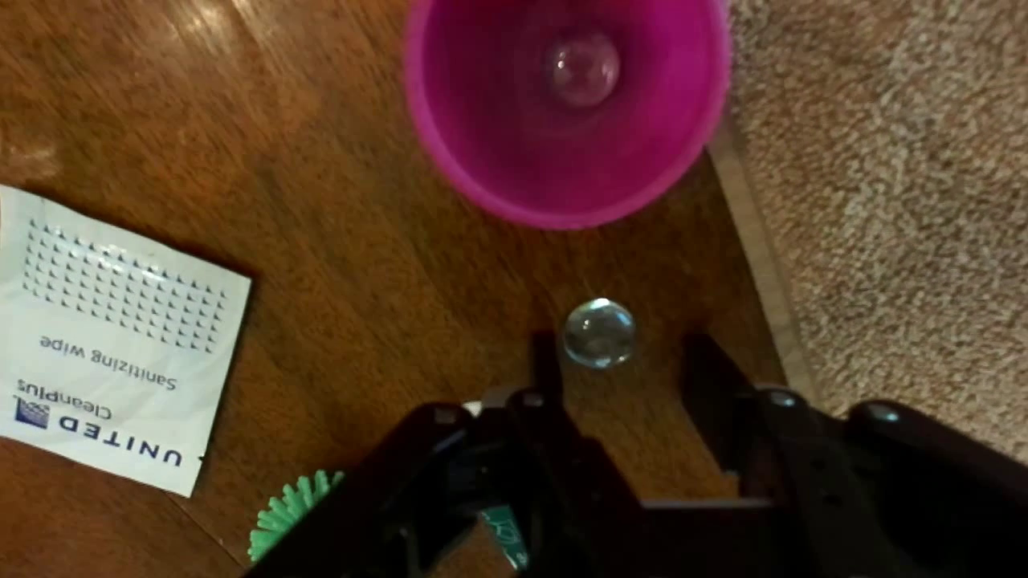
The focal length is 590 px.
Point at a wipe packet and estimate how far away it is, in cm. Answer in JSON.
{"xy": [120, 344], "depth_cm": 16.5}
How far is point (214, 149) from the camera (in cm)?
14.6
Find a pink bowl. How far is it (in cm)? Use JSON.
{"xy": [563, 181], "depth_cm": 13.1}
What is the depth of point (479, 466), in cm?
11.7
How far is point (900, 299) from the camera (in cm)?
16.0
